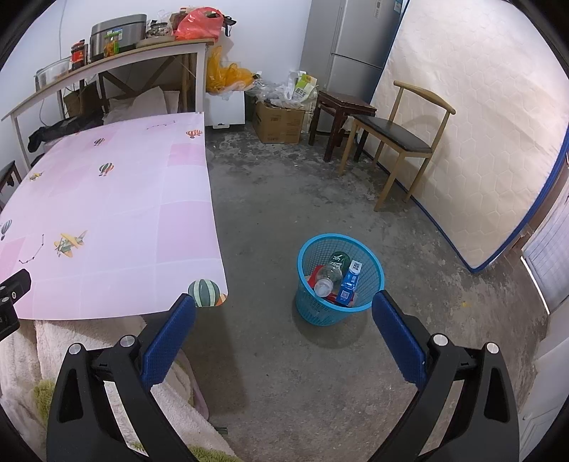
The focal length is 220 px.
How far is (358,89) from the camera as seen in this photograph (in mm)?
1451

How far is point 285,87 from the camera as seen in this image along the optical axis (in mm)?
1303

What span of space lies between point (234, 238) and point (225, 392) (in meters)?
0.56

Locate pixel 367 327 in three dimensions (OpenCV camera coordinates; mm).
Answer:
(290, 313, 654)

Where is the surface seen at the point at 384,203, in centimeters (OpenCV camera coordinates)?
(60.1, -18.4, 117.2)

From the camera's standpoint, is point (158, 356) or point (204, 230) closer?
point (158, 356)

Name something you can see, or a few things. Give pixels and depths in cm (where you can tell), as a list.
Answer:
- dark stool [338,110]: 114.0 cm
- cardboard box [279,121]: 135.5 cm
- blue mesh waste basket [313,312]
- clear plastic bottle [329,277]
- mattress [480,142]
- pink table [106,220]: 22.3 cm

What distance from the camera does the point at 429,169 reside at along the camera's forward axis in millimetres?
1094

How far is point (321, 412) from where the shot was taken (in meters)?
0.45

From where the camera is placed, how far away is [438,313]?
0.71 meters

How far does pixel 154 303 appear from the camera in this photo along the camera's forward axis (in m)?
0.17

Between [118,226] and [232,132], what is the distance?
5.077ft

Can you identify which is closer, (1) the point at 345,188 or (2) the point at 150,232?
(2) the point at 150,232

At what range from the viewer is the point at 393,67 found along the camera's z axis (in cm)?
112.8

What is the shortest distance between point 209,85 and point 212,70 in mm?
134

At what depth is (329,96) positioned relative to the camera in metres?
1.17

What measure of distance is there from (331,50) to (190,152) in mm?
1609

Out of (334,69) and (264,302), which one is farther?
(334,69)
